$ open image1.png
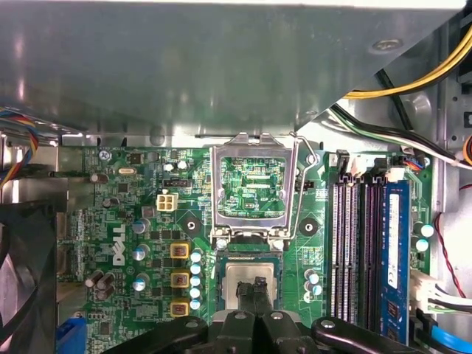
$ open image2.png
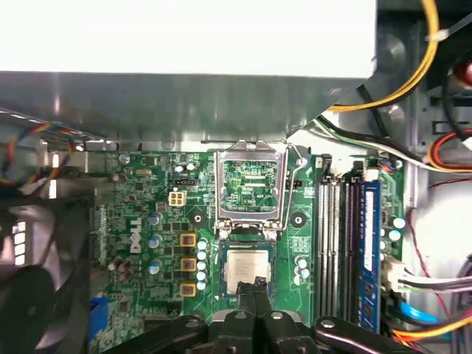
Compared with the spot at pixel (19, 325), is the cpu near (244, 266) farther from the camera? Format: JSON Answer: {"result": true}
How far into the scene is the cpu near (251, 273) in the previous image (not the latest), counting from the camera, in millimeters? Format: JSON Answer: {"result_mm": 182}
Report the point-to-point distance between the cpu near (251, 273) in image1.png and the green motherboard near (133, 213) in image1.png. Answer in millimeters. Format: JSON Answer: {"result_mm": 84}
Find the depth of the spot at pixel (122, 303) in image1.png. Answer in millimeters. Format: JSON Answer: {"result_mm": 187}
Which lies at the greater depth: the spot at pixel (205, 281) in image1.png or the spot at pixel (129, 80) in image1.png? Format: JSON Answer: {"result": "spot at pixel (205, 281) in image1.png"}
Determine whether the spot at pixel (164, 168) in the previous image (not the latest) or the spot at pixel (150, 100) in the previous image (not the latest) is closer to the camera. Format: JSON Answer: {"result": "spot at pixel (150, 100) in the previous image (not the latest)"}
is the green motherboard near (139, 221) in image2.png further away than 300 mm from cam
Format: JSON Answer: {"result": false}
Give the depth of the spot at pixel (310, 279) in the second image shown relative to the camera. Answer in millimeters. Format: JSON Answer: {"result_mm": 221}
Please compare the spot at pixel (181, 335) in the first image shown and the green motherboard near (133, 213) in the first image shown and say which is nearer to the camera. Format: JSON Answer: {"result": "spot at pixel (181, 335) in the first image shown"}
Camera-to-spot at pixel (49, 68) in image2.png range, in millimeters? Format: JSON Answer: {"result_mm": 76}
